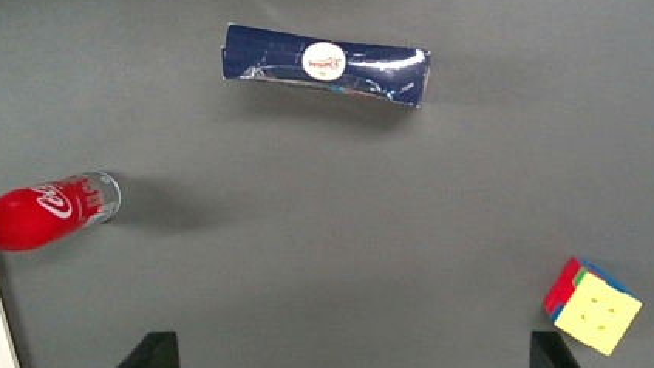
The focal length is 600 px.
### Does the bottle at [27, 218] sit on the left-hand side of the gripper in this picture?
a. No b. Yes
b.

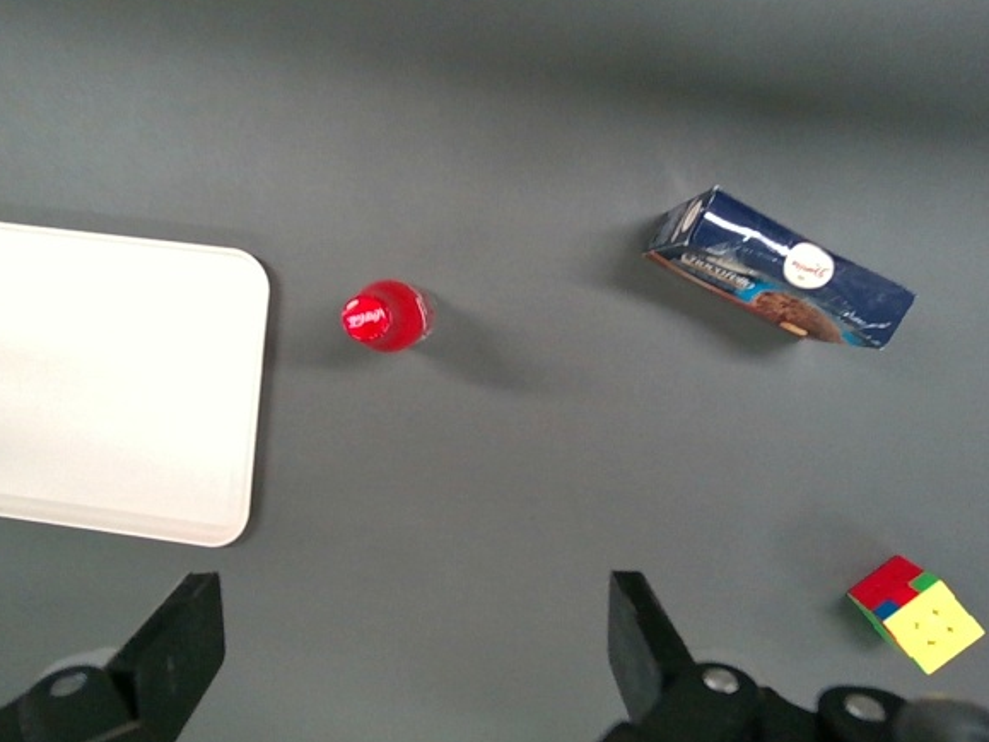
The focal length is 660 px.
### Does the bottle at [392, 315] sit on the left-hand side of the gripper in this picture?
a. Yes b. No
a.

